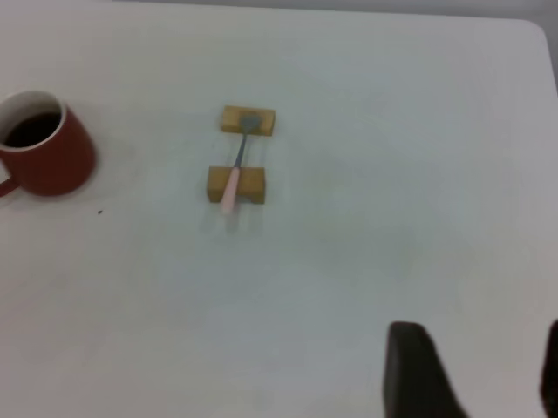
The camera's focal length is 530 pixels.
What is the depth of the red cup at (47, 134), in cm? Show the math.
Physical size ≈ 10.7 cm
Opposite edges: (47, 93), (47, 195)
Size in pixels = 195 − 93 = 102 px
Depth = focal length × physical size / size in pixels = 530 × 10.7 / 102 = 55.6 cm
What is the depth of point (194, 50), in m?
0.70
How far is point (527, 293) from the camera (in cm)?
53.3
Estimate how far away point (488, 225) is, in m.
0.57
